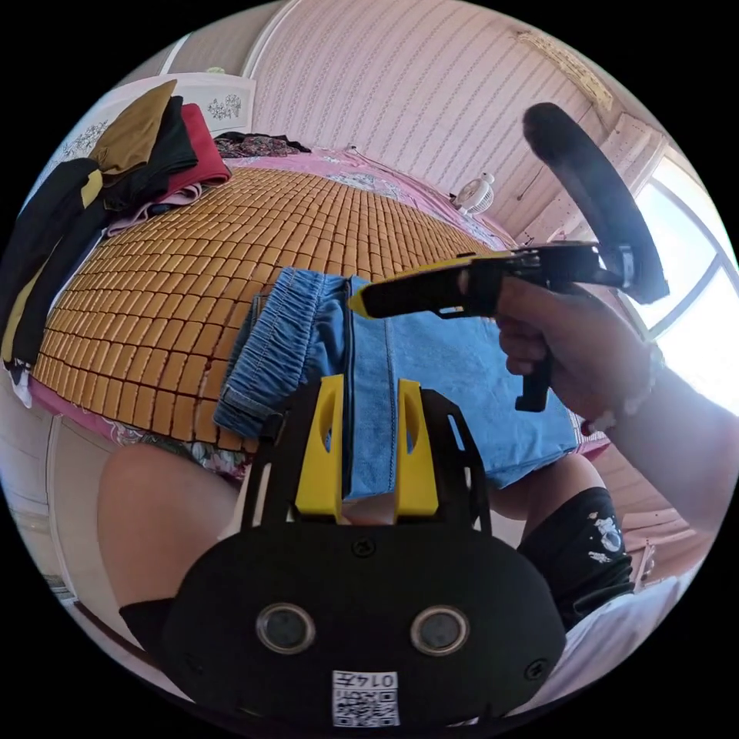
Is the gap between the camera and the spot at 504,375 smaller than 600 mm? yep
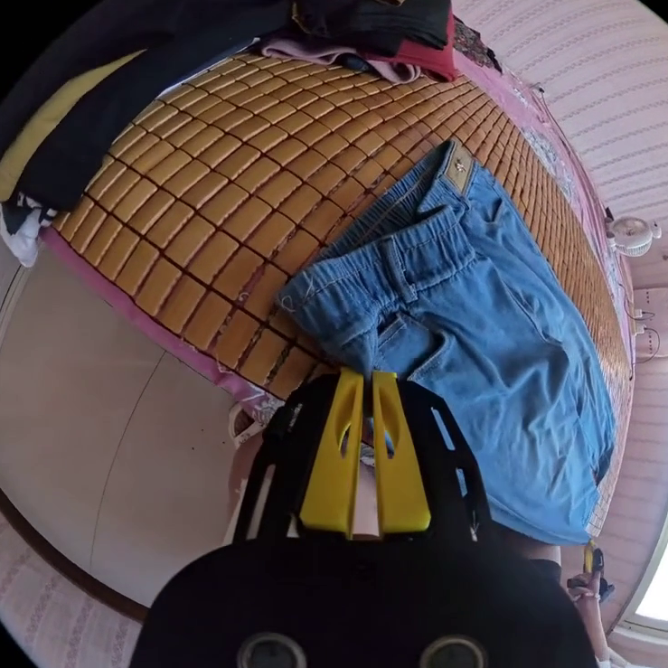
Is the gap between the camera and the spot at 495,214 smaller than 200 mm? nope
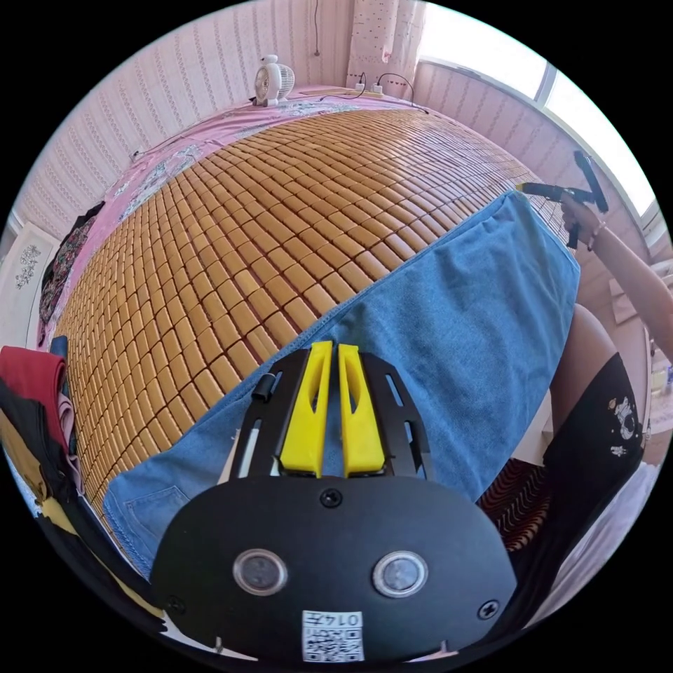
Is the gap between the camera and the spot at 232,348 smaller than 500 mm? yep
